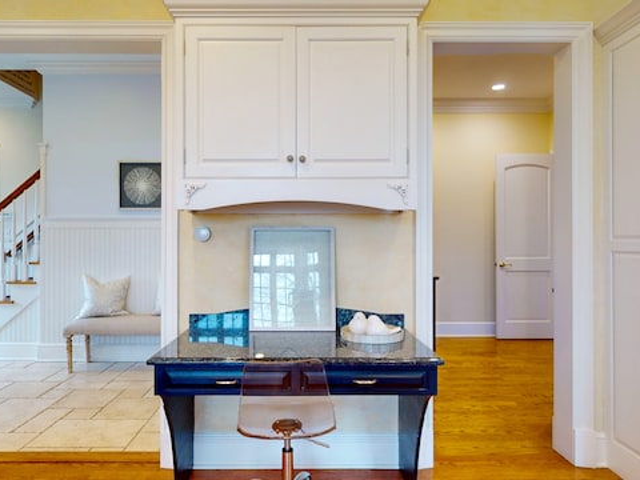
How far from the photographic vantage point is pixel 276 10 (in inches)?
94.8

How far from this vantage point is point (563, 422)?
2868 mm

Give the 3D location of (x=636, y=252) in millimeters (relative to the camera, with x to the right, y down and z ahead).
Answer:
(1552, 62, 2523)

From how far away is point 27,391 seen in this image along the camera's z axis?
4018mm

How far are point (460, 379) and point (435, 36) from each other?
9.43 ft

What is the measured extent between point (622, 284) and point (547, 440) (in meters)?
1.10

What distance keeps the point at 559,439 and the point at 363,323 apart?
1.45 m

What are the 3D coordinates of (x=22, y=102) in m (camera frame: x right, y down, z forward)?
(-3.89, -1.80, 6.40)

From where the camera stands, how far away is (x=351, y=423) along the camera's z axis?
2.70 m

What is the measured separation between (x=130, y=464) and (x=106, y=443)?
38 centimetres

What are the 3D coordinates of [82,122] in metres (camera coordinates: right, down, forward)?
(-2.40, -1.19, 4.98)

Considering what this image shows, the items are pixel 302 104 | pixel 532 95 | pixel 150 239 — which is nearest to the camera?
pixel 302 104

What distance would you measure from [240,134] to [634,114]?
1.94 m

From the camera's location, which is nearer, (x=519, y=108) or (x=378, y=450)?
(x=378, y=450)

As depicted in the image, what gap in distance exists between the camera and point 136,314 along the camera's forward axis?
487 centimetres

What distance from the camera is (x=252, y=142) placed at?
7.83 feet

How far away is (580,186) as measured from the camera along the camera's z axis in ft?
9.09

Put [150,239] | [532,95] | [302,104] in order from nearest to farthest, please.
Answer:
[302,104], [150,239], [532,95]

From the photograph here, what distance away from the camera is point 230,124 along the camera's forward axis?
238 centimetres

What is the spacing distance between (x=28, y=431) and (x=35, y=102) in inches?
186

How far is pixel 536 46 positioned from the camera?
2813mm

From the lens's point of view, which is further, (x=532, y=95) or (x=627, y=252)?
(x=532, y=95)

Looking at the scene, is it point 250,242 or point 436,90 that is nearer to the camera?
point 250,242
